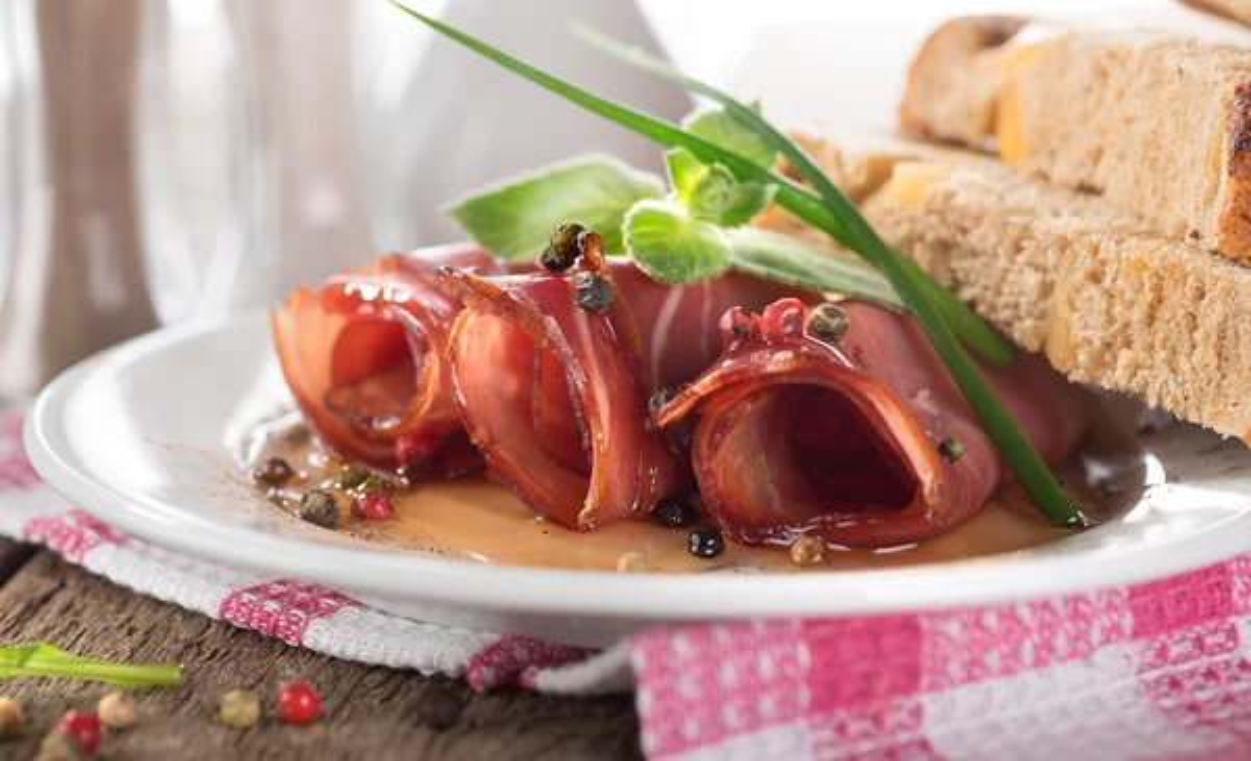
Q1. I need the length of the mint leaf sprig at (661, 224). In metres, please.
A1. 0.065

Q2. What's the actual width across the green herb leaf at (905, 284) (metres)?
A2. 0.004

Q3. Camera distance of the green herb leaf at (905, 284) (metres)?
A3. 0.296

